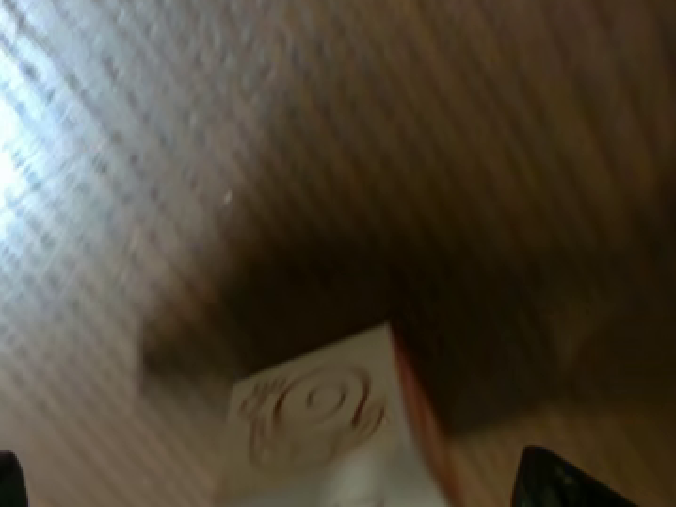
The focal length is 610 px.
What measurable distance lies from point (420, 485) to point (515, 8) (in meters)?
0.065

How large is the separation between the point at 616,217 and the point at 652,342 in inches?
0.97

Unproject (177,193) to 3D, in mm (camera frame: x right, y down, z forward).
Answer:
(-26, -10, 95)

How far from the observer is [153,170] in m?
0.093

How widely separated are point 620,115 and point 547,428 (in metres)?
0.057

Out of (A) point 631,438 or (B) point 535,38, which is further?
(A) point 631,438

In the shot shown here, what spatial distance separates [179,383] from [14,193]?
0.146ft

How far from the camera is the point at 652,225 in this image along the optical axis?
0.101m

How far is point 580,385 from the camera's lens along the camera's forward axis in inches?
4.45

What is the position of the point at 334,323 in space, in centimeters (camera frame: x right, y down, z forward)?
(-0.1, 1.2, 10.6)

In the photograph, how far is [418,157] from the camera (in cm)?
9.5

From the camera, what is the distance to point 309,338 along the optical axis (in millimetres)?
107

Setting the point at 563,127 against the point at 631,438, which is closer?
the point at 563,127

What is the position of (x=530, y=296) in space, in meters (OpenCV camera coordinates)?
(0.031, 0.007, 0.105)

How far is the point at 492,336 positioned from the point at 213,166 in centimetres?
5.5

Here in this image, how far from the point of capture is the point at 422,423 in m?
0.096

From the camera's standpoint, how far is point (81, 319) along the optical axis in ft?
0.341

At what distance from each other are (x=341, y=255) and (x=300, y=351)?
20 mm

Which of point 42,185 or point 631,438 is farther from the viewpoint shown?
point 631,438

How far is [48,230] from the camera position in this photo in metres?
0.097

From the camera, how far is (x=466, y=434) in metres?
0.117
